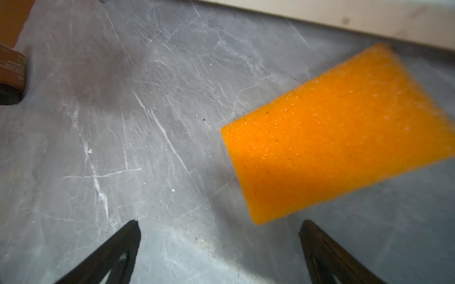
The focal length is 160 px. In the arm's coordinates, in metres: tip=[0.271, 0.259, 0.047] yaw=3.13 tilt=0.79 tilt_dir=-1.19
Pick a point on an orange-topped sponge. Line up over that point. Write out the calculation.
Orange-topped sponge: at (357, 126)
Going straight down, the gripper lands at: (236, 216)
Gap right in the picture ≈ 0.080 m
Gap up in the picture ≈ 0.054 m
Picture right, in the arm's axes = (cos(yaw), sin(yaw)) = (cos(3.13), sin(3.13)) = (-1.000, 0.012)
Picture up, in the arm's axes = (-sin(yaw), cos(yaw)) = (-0.012, -1.000)
Move = gap right * picture right + gap up * picture up = 0.080 * (-1.000, 0.012) + 0.054 * (-0.012, -1.000) = (-0.081, -0.053) m
Goal = tip + move = (0.271, 0.259) + (-0.081, -0.053) = (0.190, 0.206) m
Distance to move = sqrt((-0.081)^2 + (-0.053)^2) = 0.097 m
Lined up already (within 0.02 m)? 0.097 >= 0.02, so no
